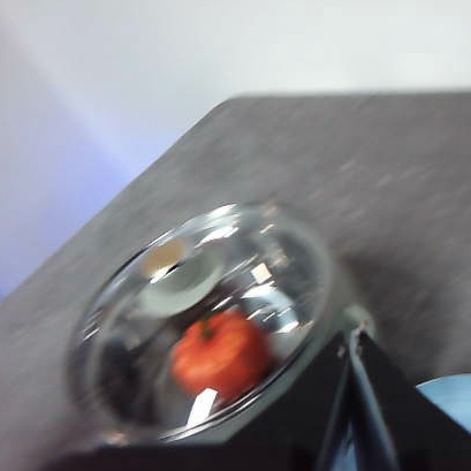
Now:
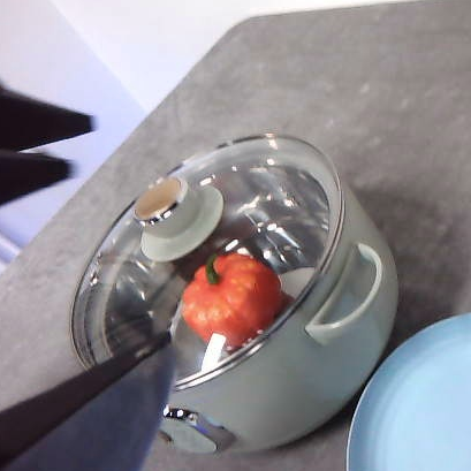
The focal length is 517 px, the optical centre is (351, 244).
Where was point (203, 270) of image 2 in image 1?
[196, 326]
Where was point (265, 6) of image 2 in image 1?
[254, 86]
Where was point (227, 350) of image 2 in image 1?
[216, 405]
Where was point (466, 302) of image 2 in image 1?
[445, 365]
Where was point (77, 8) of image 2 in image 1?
[68, 75]
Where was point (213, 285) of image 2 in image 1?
[205, 341]
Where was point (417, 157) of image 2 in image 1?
[396, 230]
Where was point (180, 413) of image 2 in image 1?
hidden
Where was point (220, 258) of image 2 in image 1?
[213, 316]
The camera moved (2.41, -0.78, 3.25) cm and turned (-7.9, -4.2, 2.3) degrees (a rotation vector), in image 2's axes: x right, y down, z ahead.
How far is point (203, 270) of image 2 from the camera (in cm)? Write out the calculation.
Match in image 1: (196, 326)
Lens distortion: small
With the camera's turn undone = (196, 326) rotated by (7.9, 4.2, -2.3) degrees = (240, 258)
Shift in x = 240 - 203 = 37 px
Pixels from centre = 240 - 351 = -111 px
Depth = (focal length * move right - pixels from centre * move ahead) / shift = (517 * 2.41 - (-111) * 3.25) / 37 = (1245.97 - (-360.75)) / 37 = 1606.72 / 37 = 43.4 cm
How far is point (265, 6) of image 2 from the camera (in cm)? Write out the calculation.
Match in image 1: (254, 86)
Lens distortion: small
With the camera's turn undone = (254, 86) rotated by (7.9, 4.2, -2.3) degrees = (281, 10)
Shift in x = 281 - 265 = 16 px
Pixels from centre = 281 - 351 = -70 px
Depth = (focal length * move right - pixels from centre * move ahead) / shift = (517 * 2.41 - (-70) * 3.25) / 16 = (1245.97 - (-227.5)) / 16 = 1473.47 / 16 = 92.1 cm
